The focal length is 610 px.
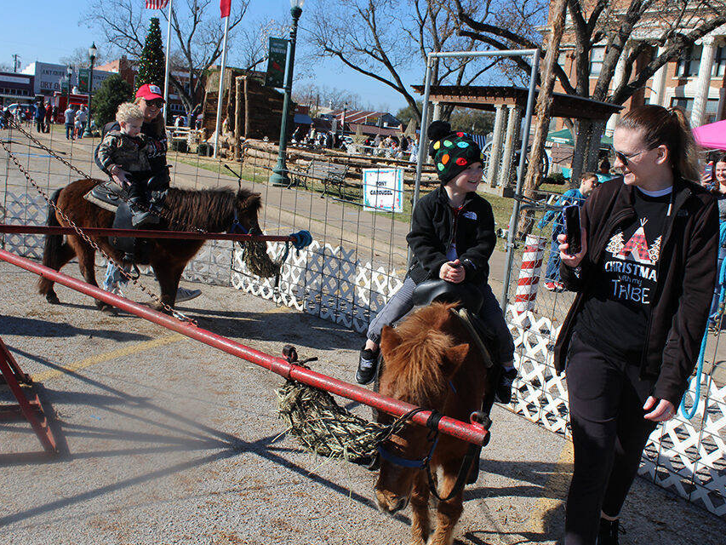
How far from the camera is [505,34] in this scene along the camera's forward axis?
23496 mm

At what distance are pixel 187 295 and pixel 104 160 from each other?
1768mm

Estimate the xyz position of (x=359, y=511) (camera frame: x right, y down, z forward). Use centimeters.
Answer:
(-2, 140, 359)

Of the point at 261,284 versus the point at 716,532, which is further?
the point at 261,284

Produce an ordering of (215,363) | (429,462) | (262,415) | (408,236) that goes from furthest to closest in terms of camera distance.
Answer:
1. (215,363)
2. (262,415)
3. (408,236)
4. (429,462)

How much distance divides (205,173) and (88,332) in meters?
14.2

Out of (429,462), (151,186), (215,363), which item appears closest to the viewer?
(429,462)

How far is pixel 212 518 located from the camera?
11.2 ft

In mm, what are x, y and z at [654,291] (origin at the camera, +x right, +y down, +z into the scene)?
(1260, 83, 2622)

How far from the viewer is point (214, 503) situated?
11.6 ft

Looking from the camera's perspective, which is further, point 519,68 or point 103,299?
point 519,68

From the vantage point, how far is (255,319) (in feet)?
23.8

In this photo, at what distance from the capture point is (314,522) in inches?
135

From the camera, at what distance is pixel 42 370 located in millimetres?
5204

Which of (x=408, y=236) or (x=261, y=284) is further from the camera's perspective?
(x=261, y=284)

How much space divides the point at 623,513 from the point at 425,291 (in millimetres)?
1947

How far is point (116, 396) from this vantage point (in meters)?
4.82

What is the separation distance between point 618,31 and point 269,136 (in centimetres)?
1679

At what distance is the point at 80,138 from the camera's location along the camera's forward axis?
32.9m

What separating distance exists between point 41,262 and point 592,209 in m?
7.59

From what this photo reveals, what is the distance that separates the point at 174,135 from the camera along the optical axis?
123 feet

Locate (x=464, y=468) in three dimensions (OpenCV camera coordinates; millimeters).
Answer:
(460, 890, 2771)

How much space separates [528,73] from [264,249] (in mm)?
24050
